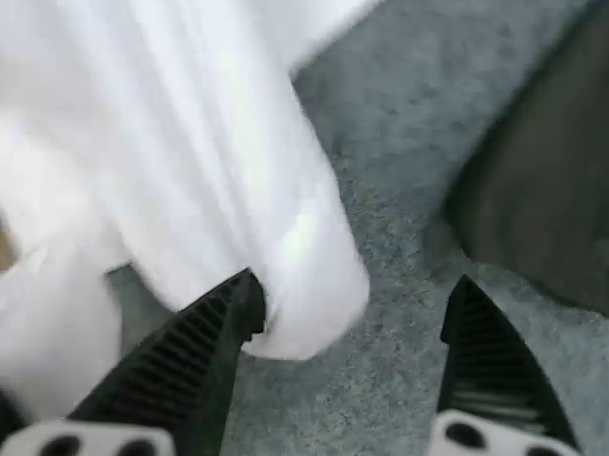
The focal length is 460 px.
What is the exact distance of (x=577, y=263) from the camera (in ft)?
0.82

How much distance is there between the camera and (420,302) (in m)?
0.26

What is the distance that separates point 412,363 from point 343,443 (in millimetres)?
64

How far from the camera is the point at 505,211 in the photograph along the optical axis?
0.718 feet

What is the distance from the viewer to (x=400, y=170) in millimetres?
219

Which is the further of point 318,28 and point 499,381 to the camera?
point 318,28

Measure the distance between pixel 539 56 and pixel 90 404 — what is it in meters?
0.23

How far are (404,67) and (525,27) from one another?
62 mm

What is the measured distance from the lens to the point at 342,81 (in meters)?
0.19

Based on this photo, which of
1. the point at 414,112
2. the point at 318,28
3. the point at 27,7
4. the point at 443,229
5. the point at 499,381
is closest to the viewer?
the point at 499,381

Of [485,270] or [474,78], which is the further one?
[485,270]

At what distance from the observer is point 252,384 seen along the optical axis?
240 millimetres

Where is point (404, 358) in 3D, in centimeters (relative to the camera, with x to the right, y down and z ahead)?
(5.8, 7.6, 26.9)

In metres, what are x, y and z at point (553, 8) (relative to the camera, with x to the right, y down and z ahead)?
(0.113, -0.100, 0.211)

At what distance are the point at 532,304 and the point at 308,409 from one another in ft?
0.50

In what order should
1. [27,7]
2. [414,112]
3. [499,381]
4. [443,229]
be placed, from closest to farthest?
[499,381]
[27,7]
[414,112]
[443,229]

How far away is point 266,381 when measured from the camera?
242 millimetres

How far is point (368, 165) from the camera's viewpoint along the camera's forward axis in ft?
0.70

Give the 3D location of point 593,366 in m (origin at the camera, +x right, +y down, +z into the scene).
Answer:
(0.207, 0.100, 0.334)

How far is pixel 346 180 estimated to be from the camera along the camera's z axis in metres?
0.21

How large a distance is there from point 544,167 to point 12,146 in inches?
8.88

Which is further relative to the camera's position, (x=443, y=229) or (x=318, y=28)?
(x=443, y=229)

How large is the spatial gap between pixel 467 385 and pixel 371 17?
0.502ft
